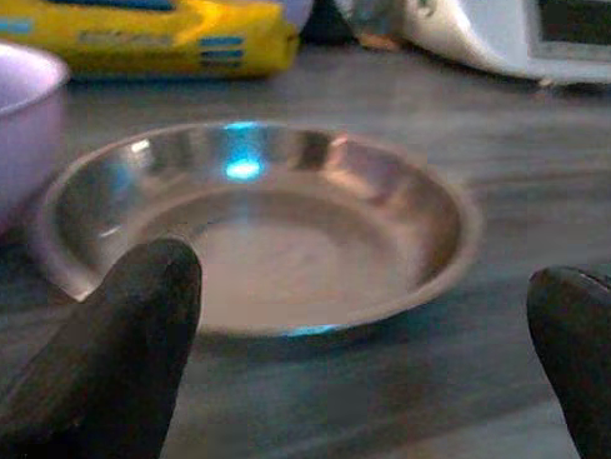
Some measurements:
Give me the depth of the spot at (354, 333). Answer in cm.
17.0 cm

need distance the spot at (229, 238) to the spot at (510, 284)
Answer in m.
0.118 m

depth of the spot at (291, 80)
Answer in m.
0.460 m

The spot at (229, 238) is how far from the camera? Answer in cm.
21.2 cm

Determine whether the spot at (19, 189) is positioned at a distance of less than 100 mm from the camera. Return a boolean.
False

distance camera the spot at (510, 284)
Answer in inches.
8.0 in

